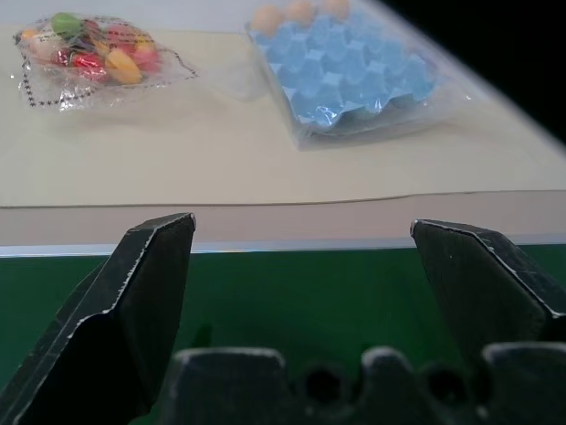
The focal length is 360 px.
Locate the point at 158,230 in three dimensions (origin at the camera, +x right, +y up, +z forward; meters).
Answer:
(-0.026, -0.004, 0.076)

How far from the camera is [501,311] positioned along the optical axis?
67 mm

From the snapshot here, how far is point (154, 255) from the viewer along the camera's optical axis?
0.230ft

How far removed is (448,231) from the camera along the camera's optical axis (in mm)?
84

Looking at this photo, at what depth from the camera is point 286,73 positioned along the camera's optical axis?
0.344 meters

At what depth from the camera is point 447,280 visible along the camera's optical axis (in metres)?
0.084

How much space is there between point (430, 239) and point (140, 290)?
0.227 feet

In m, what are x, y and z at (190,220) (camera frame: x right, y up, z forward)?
(-0.025, -0.002, 0.099)

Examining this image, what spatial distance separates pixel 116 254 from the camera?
0.068m

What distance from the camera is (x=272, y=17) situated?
1.398ft

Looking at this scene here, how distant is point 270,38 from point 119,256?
388mm

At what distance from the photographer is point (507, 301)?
0.066 meters

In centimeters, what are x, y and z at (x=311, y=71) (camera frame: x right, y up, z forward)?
(2.8, 13.5, 34.4)

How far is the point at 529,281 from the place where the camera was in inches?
2.51

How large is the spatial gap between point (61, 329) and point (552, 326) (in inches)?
3.09
